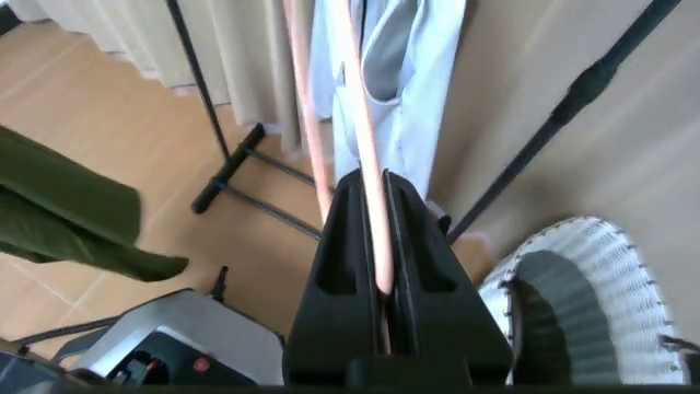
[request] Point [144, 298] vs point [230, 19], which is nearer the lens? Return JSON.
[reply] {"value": "point [230, 19]"}
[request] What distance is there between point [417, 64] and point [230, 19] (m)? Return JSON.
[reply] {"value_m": 0.653}
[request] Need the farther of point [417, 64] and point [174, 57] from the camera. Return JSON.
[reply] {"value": "point [174, 57]"}
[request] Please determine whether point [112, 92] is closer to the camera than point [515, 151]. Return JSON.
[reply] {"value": false}
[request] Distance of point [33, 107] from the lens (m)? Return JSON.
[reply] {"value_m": 1.269}
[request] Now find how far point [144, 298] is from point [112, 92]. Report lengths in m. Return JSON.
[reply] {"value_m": 0.789}
